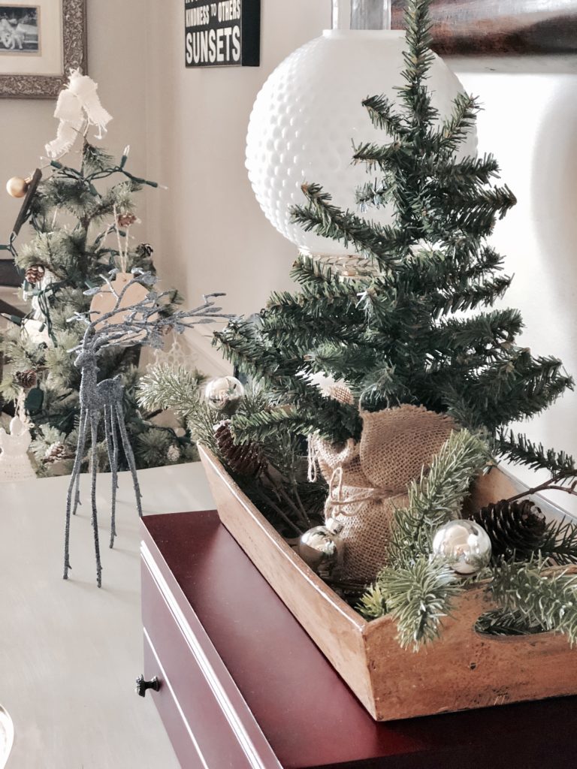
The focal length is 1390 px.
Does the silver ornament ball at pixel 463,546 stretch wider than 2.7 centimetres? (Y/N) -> Y
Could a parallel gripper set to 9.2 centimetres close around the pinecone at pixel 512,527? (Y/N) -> Y
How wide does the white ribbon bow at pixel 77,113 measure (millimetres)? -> 92 millimetres, roughly.
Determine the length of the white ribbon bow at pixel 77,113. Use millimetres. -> Maybe 151 millimetres.
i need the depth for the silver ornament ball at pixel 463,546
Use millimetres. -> Somewhere near 999 millimetres.
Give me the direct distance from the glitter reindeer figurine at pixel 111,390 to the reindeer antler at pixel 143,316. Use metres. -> Approximately 0.159 metres.
